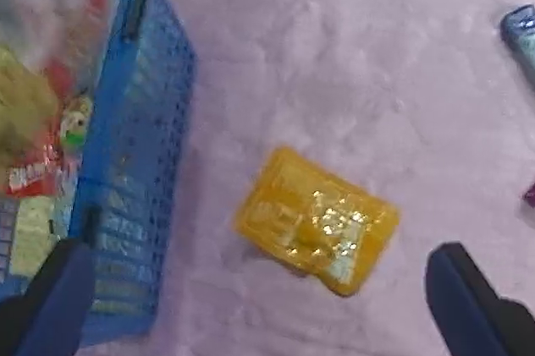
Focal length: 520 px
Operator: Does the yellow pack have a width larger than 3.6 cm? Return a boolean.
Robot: true
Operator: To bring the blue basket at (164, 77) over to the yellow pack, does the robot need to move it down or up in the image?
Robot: down
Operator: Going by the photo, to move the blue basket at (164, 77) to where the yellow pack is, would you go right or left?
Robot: right
